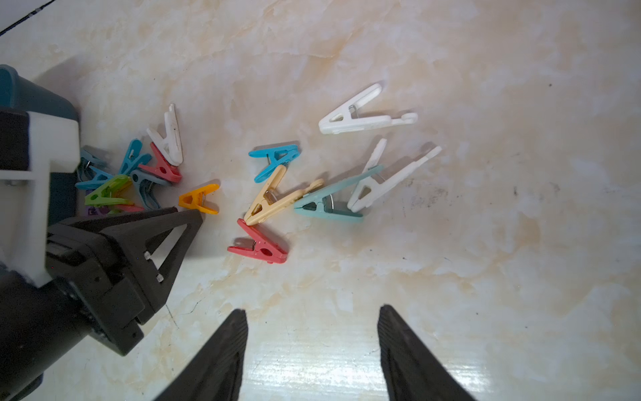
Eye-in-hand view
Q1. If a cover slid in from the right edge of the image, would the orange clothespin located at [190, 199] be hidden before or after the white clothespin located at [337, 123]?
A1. after

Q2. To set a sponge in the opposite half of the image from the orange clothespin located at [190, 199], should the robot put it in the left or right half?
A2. right

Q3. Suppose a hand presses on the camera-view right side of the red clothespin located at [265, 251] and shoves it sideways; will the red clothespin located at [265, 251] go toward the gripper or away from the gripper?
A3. away from the gripper

